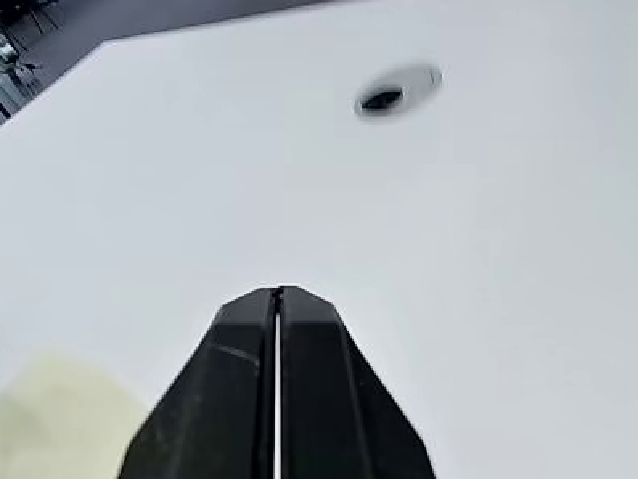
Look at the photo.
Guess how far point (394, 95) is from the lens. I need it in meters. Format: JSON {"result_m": 0.354}
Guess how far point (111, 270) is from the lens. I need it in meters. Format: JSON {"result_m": 0.337}
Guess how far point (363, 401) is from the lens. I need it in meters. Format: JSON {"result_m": 0.064}
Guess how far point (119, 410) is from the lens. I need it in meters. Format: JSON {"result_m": 0.236}
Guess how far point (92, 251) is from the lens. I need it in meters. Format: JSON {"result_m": 0.364}
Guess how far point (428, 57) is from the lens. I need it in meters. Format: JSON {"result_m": 0.370}
